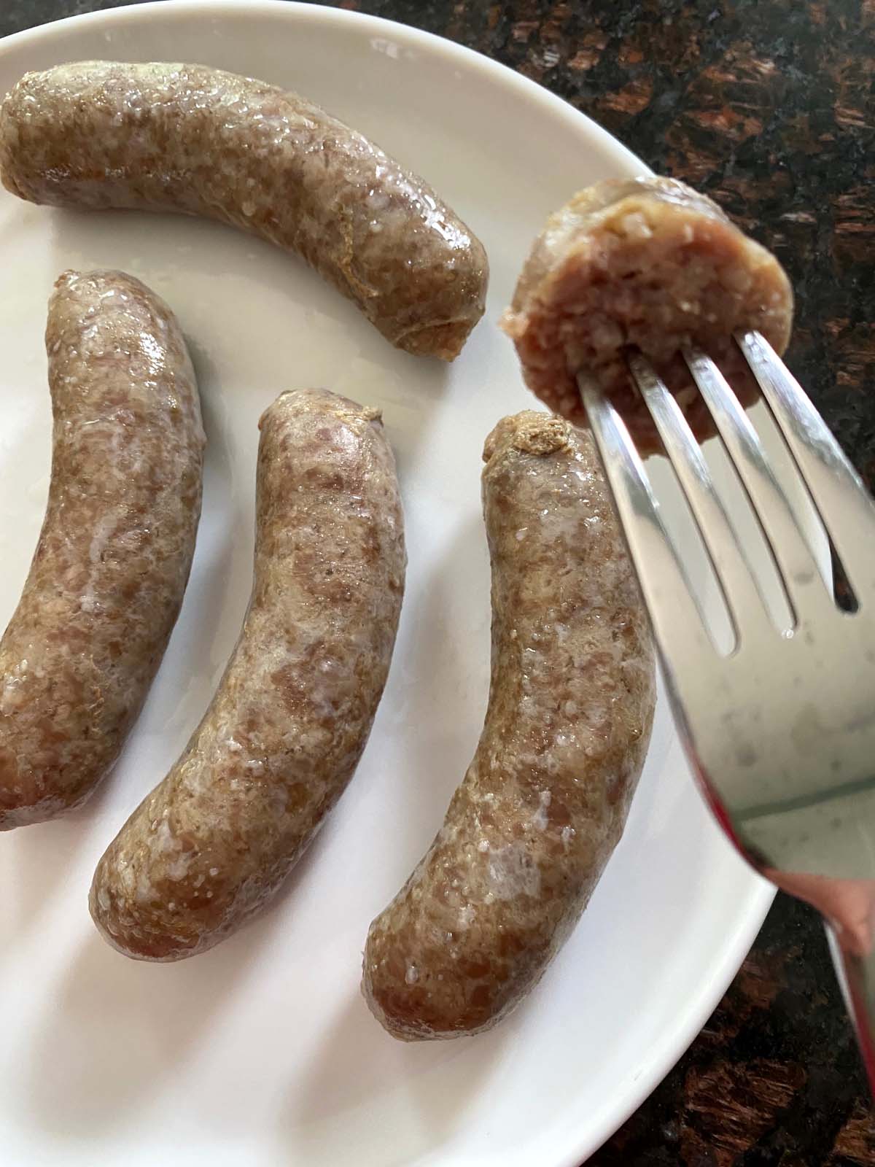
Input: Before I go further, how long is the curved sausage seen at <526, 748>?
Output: ~3.6 inches
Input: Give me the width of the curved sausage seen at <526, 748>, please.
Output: ~0.9 inches
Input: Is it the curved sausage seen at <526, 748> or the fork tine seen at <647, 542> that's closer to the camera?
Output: The fork tine
